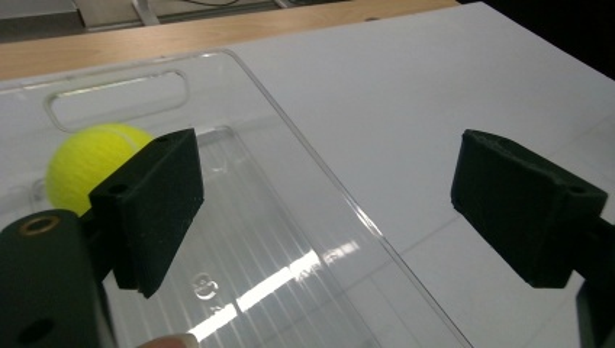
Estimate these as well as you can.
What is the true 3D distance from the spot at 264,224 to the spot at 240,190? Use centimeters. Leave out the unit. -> 3.4
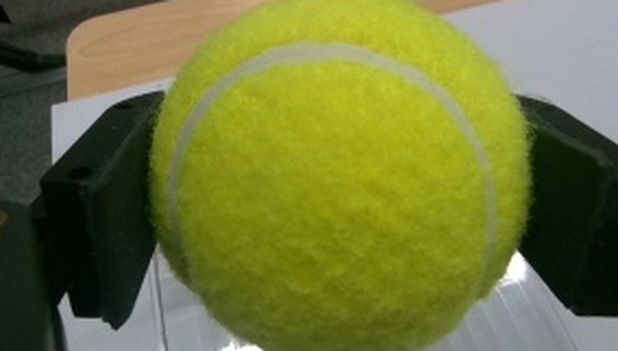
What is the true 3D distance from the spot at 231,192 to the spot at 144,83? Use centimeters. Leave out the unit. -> 25.1
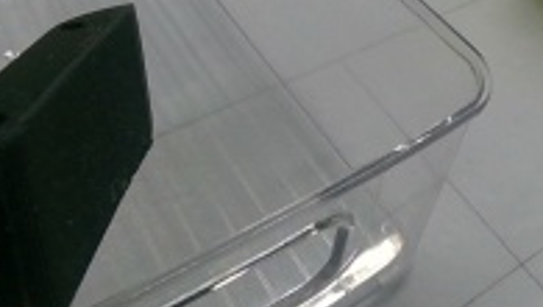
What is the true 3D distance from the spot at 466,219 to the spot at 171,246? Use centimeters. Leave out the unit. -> 8.3
